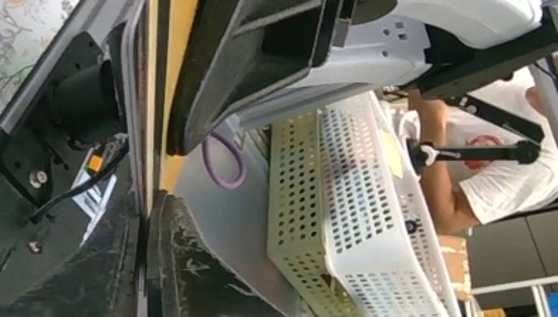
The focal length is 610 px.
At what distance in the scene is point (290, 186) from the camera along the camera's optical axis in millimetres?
887

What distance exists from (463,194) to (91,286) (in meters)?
1.622

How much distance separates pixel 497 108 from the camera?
4.604 feet

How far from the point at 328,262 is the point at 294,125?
10.27 inches

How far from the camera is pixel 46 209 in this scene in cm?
44.5

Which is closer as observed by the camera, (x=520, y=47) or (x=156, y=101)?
(x=156, y=101)

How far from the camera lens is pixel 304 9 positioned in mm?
189

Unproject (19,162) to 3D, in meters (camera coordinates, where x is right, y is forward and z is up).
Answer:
(-0.201, 0.447, -0.004)

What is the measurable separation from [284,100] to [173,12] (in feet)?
2.383

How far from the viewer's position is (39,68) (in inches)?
20.21

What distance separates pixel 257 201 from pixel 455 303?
30.3 centimetres

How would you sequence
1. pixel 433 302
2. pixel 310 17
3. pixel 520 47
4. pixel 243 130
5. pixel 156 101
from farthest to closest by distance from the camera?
pixel 243 130
pixel 433 302
pixel 520 47
pixel 310 17
pixel 156 101

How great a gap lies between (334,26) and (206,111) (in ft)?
0.230

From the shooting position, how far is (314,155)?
902mm

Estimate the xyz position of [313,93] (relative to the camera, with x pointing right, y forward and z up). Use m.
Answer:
(0.041, 0.838, 0.088)

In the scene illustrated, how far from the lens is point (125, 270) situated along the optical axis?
0.305 ft

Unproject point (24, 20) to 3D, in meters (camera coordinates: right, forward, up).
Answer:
(-0.226, 0.511, 0.124)

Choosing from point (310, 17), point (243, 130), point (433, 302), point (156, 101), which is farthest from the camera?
point (243, 130)

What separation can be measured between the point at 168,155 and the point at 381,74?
40.5cm

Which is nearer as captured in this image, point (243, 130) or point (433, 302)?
point (433, 302)

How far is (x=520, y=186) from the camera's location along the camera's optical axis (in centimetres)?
159.1

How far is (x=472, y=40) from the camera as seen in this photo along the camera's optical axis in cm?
49.5

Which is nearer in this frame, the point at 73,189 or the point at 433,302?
the point at 73,189
